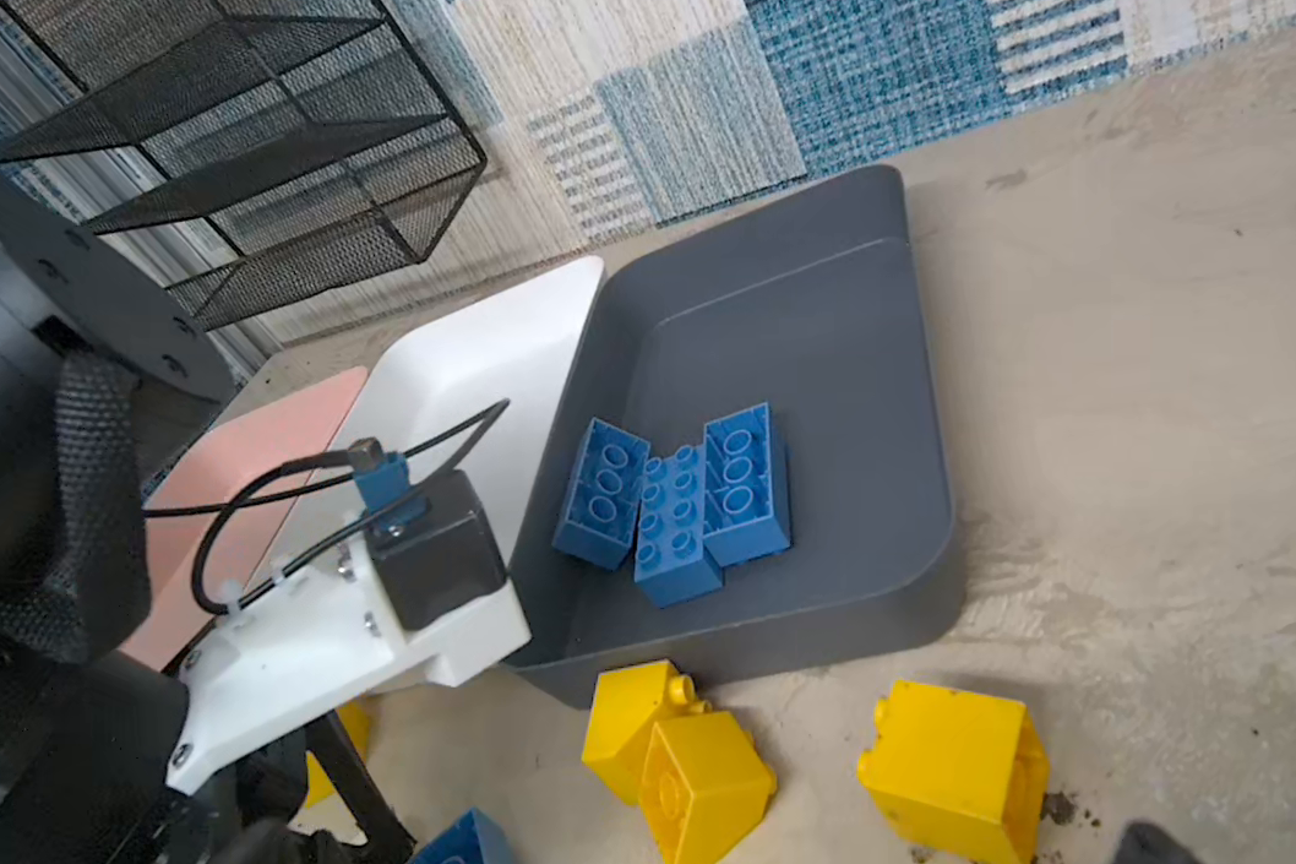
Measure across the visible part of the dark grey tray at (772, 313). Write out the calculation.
Real size ≈ 18.4 cm
Opposite edges: (538, 467), (935, 403)
Size in the image = √((935 − 538)² + (467 − 403)²) = 402 px
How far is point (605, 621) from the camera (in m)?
0.356
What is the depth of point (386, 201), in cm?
70.8
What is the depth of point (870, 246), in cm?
46.8
